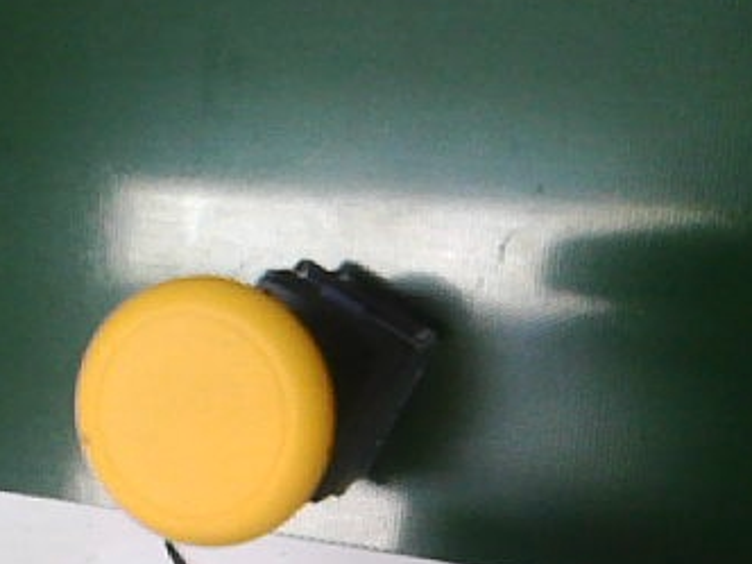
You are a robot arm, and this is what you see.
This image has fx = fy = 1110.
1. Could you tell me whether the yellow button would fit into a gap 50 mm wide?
yes
